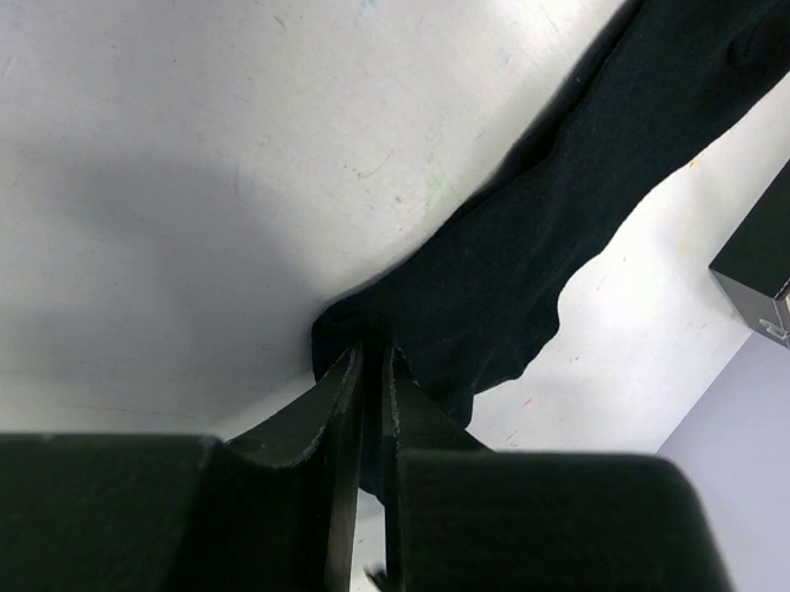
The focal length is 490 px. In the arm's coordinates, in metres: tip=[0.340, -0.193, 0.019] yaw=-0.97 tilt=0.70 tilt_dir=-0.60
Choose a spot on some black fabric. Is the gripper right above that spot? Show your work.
Black fabric: at (679, 68)
Where the gripper would land: (353, 337)
Gap right in the picture ≈ 0.134 m
Gap up in the picture ≈ 0.068 m
Picture right, in the arm's axes = (cos(yaw), sin(yaw)) = (cos(-0.97), sin(-0.97)) = (0.565, -0.825)
Picture up, in the arm's axes = (-sin(yaw), cos(yaw)) = (0.825, 0.565)
Move = gap right × picture right + gap up × picture up = 0.134 × (0.565, -0.825) + 0.068 × (0.825, 0.565) = (0.132, -0.072) m
New position = tip + move = (0.340, -0.193) + (0.132, -0.072) = (0.472, -0.265) m
Distance to move = √(0.132² + (-0.072)²) = 0.150 m
Lined up (within 0.02 m)? 0.150 ≥ 0.02, so no
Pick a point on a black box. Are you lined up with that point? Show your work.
Black box: at (749, 268)
Where the gripper would land: (353, 337)
Gap right in the picture ≈ 0.303 m
Gap up in the picture ≈ -0.076 m (measured in the arm's xy plane; from this camera angle, the point appears above the landing spot)
Picture right, in the arm's axes = (cos(yaw), sin(yaw)) = (cos(-0.97), sin(-0.97)) = (0.565, -0.825)
Picture up, in the arm's axes = (-sin(yaw), cos(yaw)) = (0.825, 0.565)
Move = gap right × picture right + gap up × picture up = 0.303 × (0.565, -0.825) + (-0.076) × (0.825, 0.565) = (0.108, -0.293) m
New position = tip + move = (0.340, -0.193) + (0.108, -0.293) = (0.448, -0.486) m
Distance to move = √(0.108² + (-0.293)²) = 0.312 m
Lined up (within 0.02 m)? 0.312 ≥ 0.02, so no
